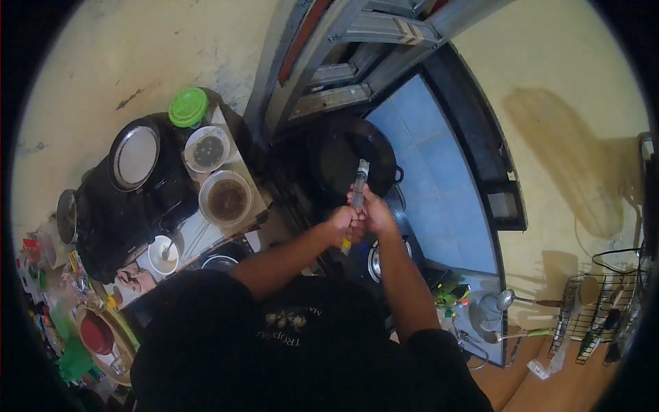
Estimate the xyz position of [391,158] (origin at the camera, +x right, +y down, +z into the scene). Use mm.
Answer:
(196, -175, 727)

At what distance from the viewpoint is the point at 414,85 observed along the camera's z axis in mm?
548

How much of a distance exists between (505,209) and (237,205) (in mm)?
859

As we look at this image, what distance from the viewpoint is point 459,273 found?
777 millimetres

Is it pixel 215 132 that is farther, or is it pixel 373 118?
pixel 373 118

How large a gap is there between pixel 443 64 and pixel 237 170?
0.73m

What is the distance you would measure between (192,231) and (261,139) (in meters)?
0.46

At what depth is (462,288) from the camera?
2.281 ft

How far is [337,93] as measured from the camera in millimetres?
674

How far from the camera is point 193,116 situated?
0.48 meters

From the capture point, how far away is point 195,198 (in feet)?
1.79

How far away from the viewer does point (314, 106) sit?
0.64 metres

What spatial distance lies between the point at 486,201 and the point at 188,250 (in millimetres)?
948

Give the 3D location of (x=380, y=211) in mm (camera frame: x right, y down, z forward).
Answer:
(100, 10, 485)

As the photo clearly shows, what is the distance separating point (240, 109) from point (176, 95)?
39.0 centimetres

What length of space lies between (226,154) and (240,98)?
33.9cm

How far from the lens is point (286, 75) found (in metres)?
0.40

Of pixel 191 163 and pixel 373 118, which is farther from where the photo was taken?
pixel 373 118

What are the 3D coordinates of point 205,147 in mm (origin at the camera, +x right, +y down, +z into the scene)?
(-406, -186, 549)

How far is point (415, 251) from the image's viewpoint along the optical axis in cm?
95.0
